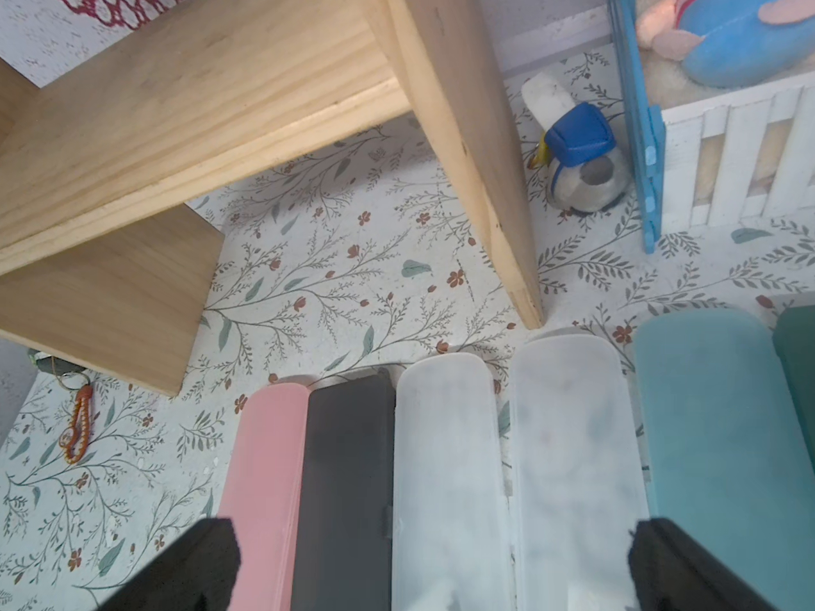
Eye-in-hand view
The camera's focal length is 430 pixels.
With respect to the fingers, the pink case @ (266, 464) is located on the left.
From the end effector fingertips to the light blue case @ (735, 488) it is 22.1 centimeters.
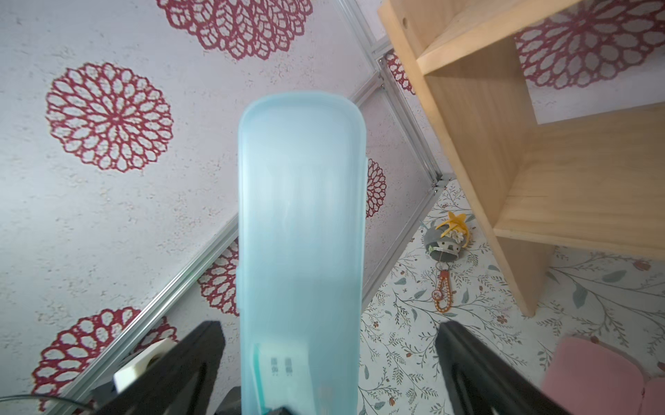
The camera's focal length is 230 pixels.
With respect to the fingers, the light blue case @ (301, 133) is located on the left.
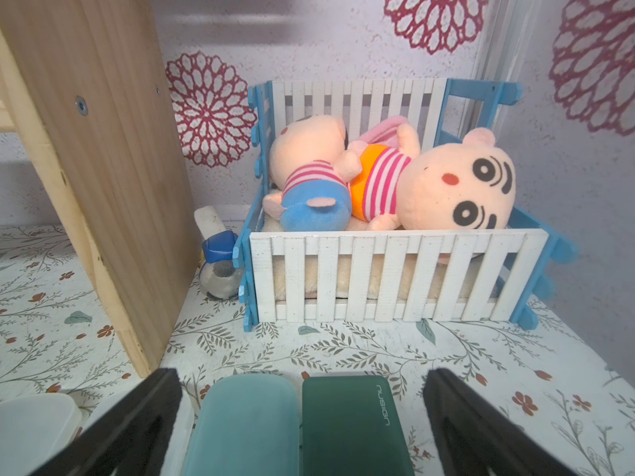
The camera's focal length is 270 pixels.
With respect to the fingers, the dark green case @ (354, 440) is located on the right.
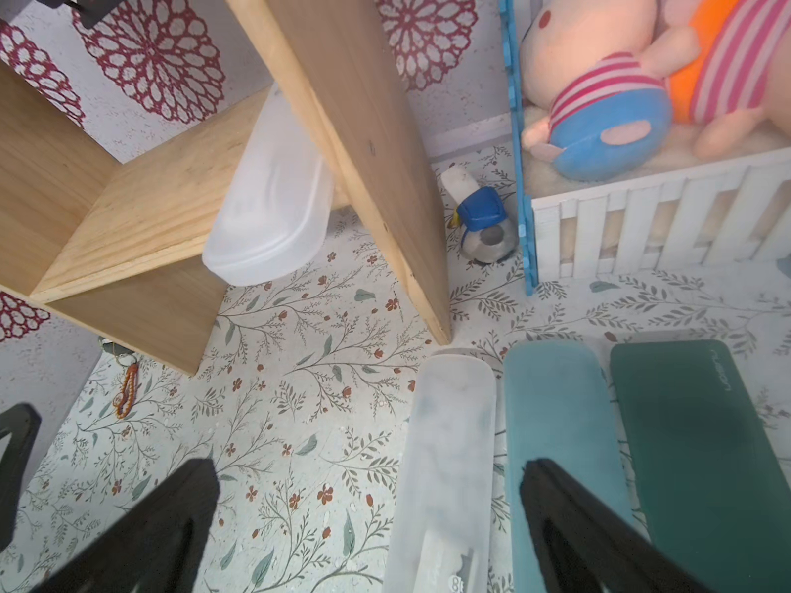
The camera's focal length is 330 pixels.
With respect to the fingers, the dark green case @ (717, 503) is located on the right.
